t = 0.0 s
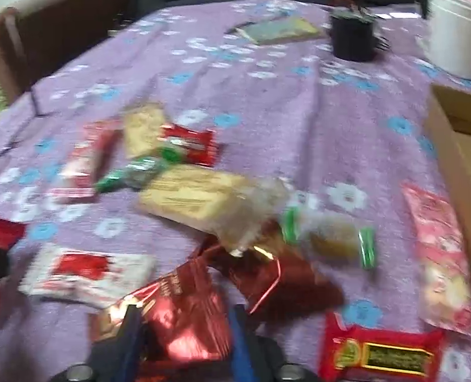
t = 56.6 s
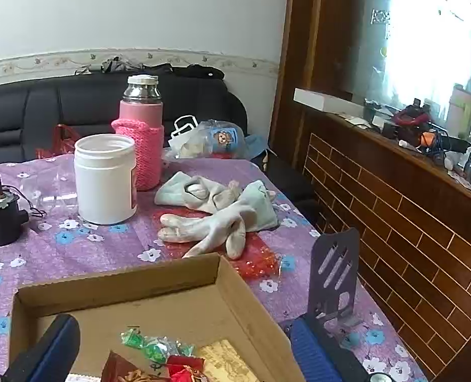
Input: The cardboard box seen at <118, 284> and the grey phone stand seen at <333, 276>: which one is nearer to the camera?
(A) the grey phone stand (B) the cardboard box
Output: (A) the grey phone stand
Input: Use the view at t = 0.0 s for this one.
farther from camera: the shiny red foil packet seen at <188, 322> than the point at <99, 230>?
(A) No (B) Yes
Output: (A) No
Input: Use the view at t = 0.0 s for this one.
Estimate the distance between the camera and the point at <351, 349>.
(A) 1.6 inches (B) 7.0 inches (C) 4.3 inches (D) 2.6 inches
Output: (C) 4.3 inches
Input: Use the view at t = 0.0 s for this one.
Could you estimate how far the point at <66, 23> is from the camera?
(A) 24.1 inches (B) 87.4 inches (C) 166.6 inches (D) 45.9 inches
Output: (D) 45.9 inches
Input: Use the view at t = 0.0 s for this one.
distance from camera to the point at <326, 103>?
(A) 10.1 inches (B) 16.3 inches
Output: (A) 10.1 inches
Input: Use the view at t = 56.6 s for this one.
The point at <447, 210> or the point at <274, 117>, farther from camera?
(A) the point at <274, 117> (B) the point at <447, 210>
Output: (A) the point at <274, 117>
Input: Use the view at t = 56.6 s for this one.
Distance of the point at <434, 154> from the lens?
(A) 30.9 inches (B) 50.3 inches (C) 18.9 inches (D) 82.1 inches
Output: (A) 30.9 inches
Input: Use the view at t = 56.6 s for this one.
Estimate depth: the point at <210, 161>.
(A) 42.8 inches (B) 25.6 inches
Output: (B) 25.6 inches
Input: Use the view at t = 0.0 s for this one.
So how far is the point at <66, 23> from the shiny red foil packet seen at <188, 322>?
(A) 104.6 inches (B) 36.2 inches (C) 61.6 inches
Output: (C) 61.6 inches
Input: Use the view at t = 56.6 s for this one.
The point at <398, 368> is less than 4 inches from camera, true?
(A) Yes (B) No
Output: (B) No
